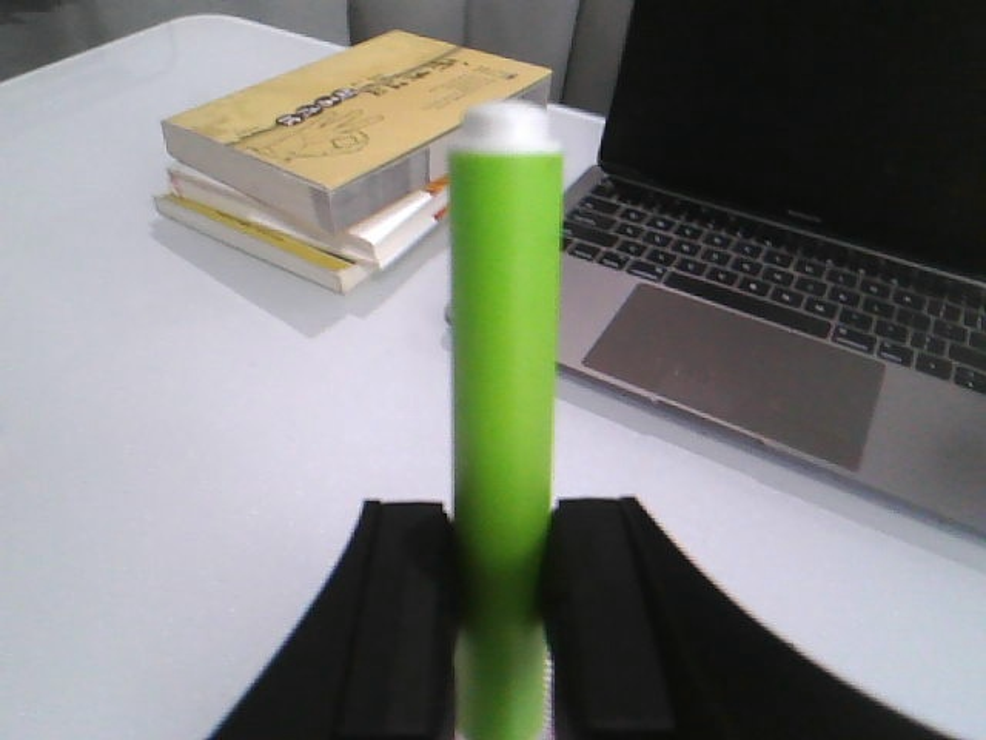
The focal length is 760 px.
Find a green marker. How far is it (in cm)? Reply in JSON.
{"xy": [504, 162], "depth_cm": 8.5}
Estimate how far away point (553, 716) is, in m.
0.087
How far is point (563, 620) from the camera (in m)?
0.091
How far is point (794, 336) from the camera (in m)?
0.412
